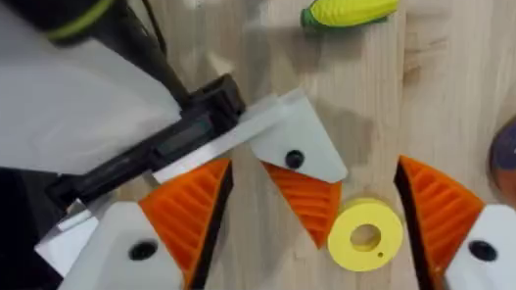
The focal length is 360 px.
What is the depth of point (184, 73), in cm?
35.0
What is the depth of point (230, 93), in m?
0.188
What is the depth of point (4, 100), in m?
0.107
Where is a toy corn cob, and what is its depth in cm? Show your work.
Location: (351, 6)
Edges: (301, 13), (398, 1)
Apparent size = sqrt((398 - 301)^2 + (13 - 1)^2) = 98 px
Physical size: about 9.0 cm
Distance from the camera = focal length * physical size / apparent size = 360 * 9.0 / 98 = 33.1 cm
